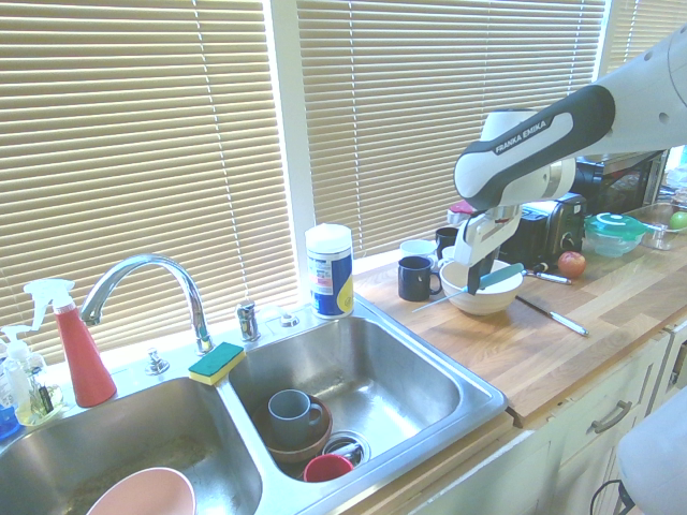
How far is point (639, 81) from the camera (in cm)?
41.7
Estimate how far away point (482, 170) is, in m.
0.585
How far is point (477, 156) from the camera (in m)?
0.594
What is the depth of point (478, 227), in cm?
71.4
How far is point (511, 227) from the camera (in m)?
0.830
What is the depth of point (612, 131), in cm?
44.0
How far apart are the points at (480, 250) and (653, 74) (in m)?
0.385
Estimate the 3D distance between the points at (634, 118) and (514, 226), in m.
0.427
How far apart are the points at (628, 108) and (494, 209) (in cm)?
31.2
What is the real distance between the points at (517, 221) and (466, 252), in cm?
18.6
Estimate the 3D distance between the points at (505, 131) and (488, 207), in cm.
14.3
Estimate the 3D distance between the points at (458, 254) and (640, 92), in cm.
36.8
